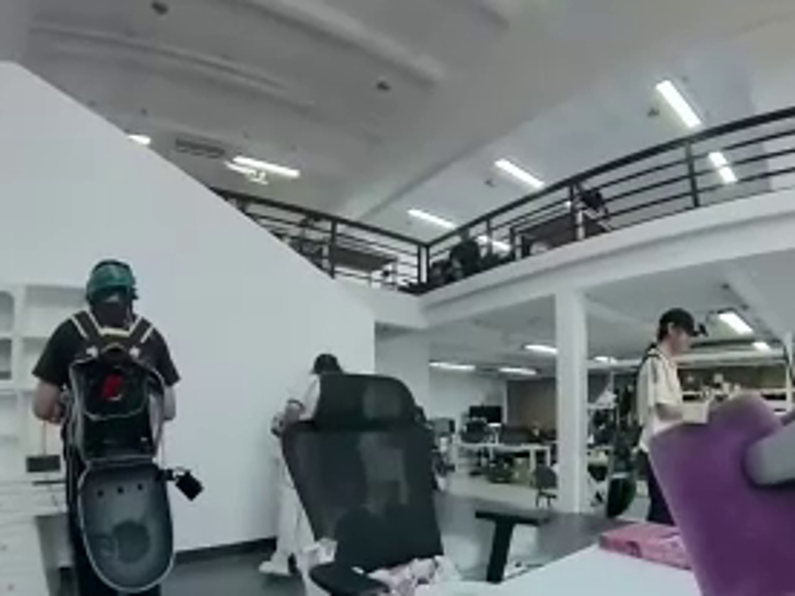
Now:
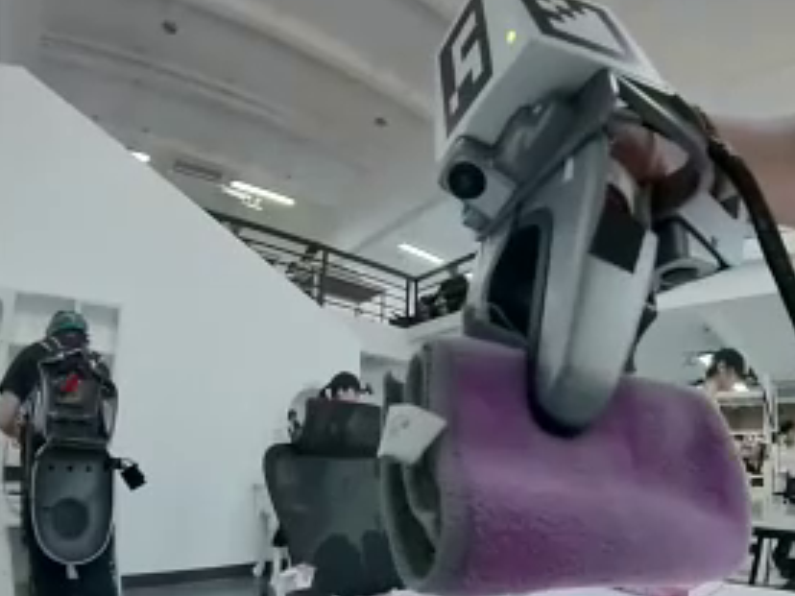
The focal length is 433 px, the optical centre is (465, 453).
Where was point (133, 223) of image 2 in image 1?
[138, 207]
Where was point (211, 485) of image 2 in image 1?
[231, 459]
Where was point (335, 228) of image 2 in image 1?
[342, 197]
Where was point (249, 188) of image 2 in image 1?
[252, 162]
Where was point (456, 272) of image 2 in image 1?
[467, 236]
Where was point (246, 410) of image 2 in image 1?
[263, 386]
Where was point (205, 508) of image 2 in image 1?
[227, 483]
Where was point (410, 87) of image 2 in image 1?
[411, 51]
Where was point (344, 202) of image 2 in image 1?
[350, 170]
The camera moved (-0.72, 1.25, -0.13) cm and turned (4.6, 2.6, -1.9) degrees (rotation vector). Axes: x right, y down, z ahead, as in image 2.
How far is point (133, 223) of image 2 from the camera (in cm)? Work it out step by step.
Same point in image 1: (138, 207)
Lens distortion: too large to triangulate
Depth ≈ 241.2 cm
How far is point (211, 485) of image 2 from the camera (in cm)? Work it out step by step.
Same point in image 1: (231, 459)
Lens distortion: too large to triangulate
Depth ≈ 302.7 cm
